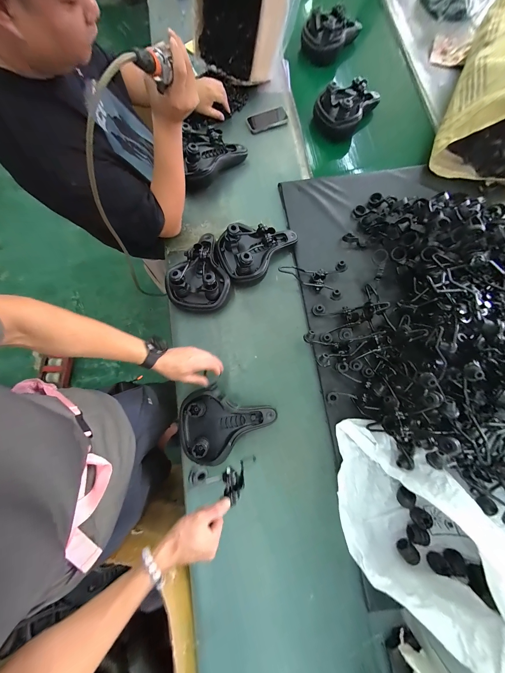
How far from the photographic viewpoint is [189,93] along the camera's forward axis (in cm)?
47.1

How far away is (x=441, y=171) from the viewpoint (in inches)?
31.10

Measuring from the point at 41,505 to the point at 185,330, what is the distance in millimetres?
499

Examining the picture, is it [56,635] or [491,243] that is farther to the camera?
[491,243]

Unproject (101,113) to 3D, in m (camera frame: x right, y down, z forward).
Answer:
(-0.397, -0.585, 0.605)

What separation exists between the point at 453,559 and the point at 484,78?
1357mm

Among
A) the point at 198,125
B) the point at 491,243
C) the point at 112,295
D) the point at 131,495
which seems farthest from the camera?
the point at 112,295

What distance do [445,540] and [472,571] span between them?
0.085 meters

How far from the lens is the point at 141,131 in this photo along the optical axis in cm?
74.4

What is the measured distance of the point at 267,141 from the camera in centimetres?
85.5

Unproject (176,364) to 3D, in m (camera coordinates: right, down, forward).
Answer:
(-0.168, 0.062, 0.509)

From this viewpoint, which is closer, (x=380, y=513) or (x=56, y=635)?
(x=56, y=635)

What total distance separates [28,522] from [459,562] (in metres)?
0.872

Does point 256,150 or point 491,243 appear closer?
point 491,243

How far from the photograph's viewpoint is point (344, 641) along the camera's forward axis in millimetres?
570

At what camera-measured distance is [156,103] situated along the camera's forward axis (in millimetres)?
483

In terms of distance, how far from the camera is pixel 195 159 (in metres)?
0.738

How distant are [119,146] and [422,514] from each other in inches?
49.72

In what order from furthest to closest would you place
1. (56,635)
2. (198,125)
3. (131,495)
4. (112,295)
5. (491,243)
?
(112,295), (198,125), (491,243), (131,495), (56,635)

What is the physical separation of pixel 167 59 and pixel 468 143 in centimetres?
93.4

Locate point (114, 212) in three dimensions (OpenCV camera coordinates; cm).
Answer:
(-37.1, -33.2, 61.9)

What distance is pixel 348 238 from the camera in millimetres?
727

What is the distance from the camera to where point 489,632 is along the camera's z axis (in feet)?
1.317
